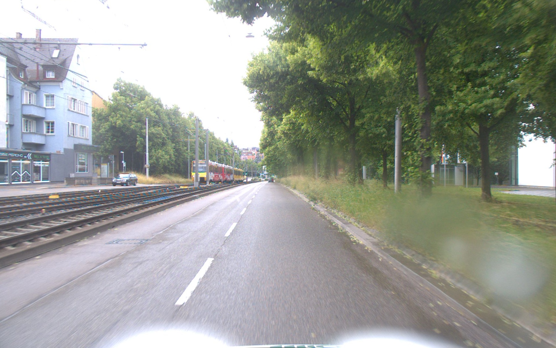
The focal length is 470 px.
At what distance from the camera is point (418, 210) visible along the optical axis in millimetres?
8768

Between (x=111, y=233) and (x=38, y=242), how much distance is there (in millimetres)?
1768

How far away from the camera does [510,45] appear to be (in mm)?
9540

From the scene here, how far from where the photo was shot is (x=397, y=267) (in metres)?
7.86

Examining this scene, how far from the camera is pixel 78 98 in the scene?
60.5 metres

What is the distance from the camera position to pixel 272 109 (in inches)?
935

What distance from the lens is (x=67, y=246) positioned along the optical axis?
30.8 ft

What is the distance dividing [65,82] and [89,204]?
42.0 meters

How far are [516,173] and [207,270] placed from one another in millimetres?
61280

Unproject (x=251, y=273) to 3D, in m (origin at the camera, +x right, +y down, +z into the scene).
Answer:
(-0.47, 1.50, 7.21)

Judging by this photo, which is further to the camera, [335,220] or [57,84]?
[57,84]

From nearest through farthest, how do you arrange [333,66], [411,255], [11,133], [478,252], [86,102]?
1. [478,252]
2. [411,255]
3. [333,66]
4. [11,133]
5. [86,102]

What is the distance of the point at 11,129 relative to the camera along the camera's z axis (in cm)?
5264

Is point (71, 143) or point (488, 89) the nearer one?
point (488, 89)

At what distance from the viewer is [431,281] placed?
6394 mm

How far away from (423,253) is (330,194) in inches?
437

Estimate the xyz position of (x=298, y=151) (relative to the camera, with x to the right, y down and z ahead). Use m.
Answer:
(1.72, -2.06, 51.29)

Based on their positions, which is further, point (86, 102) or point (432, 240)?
point (86, 102)

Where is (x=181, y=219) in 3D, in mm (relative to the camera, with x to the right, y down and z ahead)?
(-3243, 1475, 14986)

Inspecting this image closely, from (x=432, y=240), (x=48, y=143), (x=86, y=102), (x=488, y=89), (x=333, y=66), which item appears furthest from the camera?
(x=86, y=102)

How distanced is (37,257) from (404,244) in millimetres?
6645

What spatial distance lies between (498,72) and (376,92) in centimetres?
507

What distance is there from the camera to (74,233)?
10.3 metres
